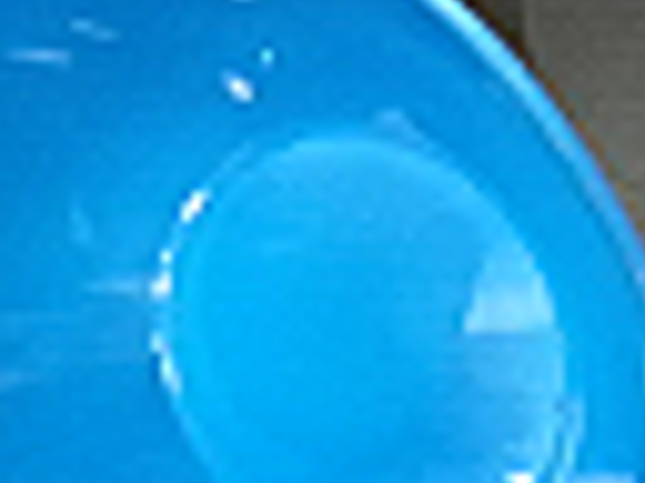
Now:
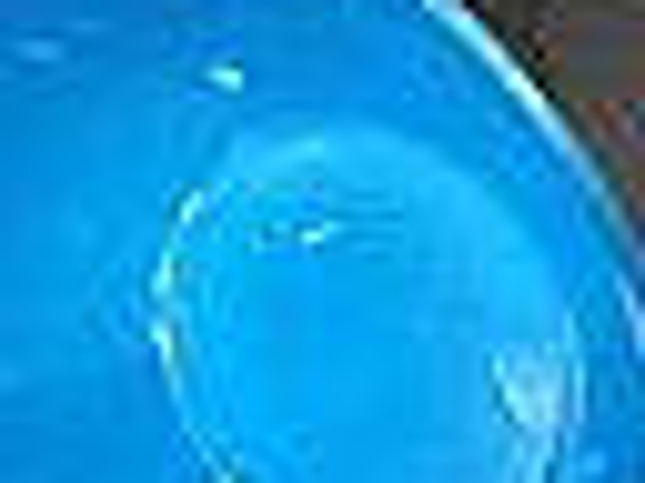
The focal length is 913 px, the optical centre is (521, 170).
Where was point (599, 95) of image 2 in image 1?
[572, 71]
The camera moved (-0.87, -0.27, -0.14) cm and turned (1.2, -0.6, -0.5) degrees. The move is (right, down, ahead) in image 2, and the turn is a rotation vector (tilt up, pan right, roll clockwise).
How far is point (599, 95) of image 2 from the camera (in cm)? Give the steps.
In image 1: (572, 71)
Lens distortion: small
Without the rotation = (572, 71) rotated by (-1.2, 0.6, 0.5) degrees = (582, 91)
Shift in x = 582 − 599 = -17 px
Pixels from centre = 582 − 521 = 61 px
Depth = (focal length × move right − pixels from centre × move ahead) / shift = (913 × (-0.87) − 61 × (-0.14)) / (-17) = (-794.31 − (-8.54)) / (-17) = -785.77 / (-17) = 46.2 cm
